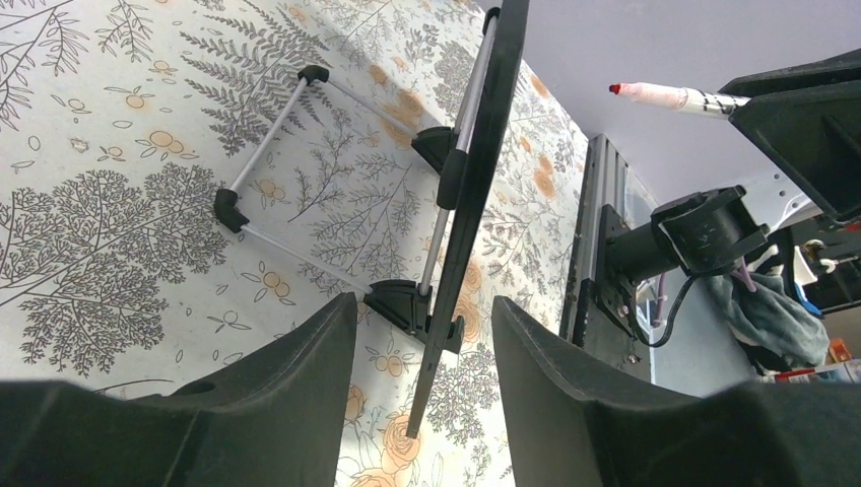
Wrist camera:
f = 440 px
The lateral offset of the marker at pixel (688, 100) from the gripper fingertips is 10.8 cm right.
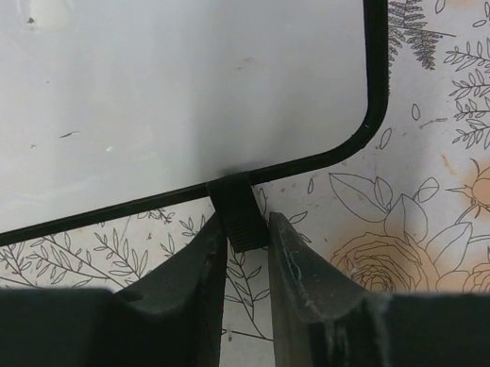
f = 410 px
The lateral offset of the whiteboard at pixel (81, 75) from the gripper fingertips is 7.0 cm left.
